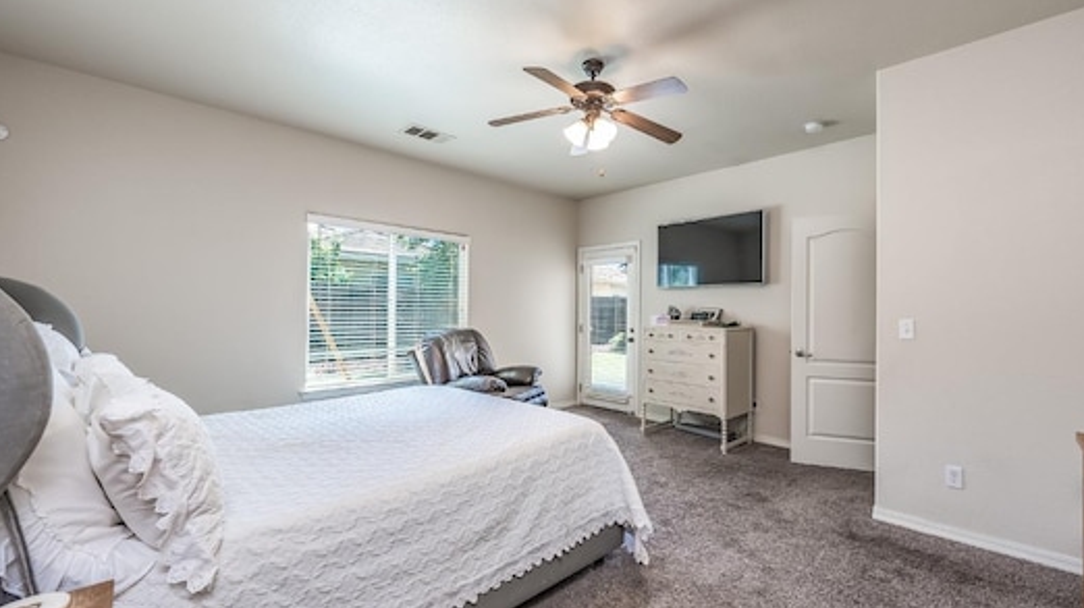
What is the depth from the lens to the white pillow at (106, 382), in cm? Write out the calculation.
Edge pixels: (79, 414), (144, 379)
Actual span parallel to the image plane: about 23.6 cm
Apparent span = sqrt((144 - 79)^2 + (414 - 379)^2) = 74 px
Focal length: about 490 px
Distance from the camera = focal length * actual span / apparent span = 490 * 23.6 / 74 = 156.3 cm
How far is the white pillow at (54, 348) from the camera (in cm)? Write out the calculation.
Edge pixels: (44, 323), (69, 382)
Actual span parallel to the image plane: about 23.4 cm
Apparent span = sqrt((69 - 44)^2 + (382 - 323)^2) = 64 px
Distance from the camera = focal length * actual span / apparent span = 490 * 23.4 / 64 = 179.2 cm
